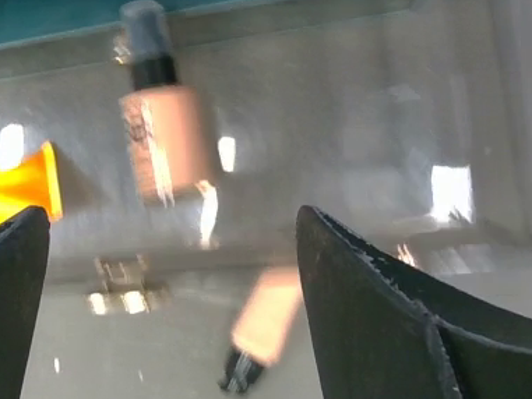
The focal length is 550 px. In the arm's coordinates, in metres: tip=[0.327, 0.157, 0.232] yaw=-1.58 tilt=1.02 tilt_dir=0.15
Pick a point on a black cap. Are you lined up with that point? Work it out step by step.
Black cap: at (243, 371)
Going straight down, the gripper lands at: (257, 214)
Offset right in the picture ≈ -0.007 m
Offset up in the picture ≈ -0.095 m
Picture right, in the arm's axes = (cos(yaw), sin(yaw)) = (cos(-1.58), sin(-1.58)) = (-0.009, -1.000)
Picture up, in the arm's axes = (-sin(yaw), cos(yaw)) = (1.000, -0.009)
Move = offset right × picture right + offset up × picture up = -0.007 × (-0.009, -1.000) + (-0.095) × (1.000, -0.009) = (-0.095, 0.008) m
New position = tip + move = (0.327, 0.157) + (-0.095, 0.008) = (0.232, 0.165) m
Distance to move = √((-0.095)² + 0.008²) = 0.095 m
Lined up (within 0.02 m)? 0.095 ≥ 0.02, so no
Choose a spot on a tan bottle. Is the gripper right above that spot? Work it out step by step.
Tan bottle: at (162, 116)
Going straight down, the gripper lands at: (257, 214)
Offset right in the picture ≈ -0.033 m
Offset up in the picture ≈ 0.048 m
Picture right, in the arm's axes = (cos(yaw), sin(yaw)) = (cos(-1.58), sin(-1.58)) = (-0.009, -1.000)
Picture up, in the arm's axes = (-sin(yaw), cos(yaw)) = (1.000, -0.009)
Move = offset right × picture right + offset up × picture up = -0.033 × (-0.009, -1.000) + 0.048 × (1.000, -0.009) = (0.048, 0.033) m
New position = tip + move = (0.327, 0.157) + (0.048, 0.033) = (0.375, 0.190) m
Distance to move = √(0.048² + 0.033²) = 0.058 m
Lined up (within 0.02 m)? 0.058 ≥ 0.02, so no
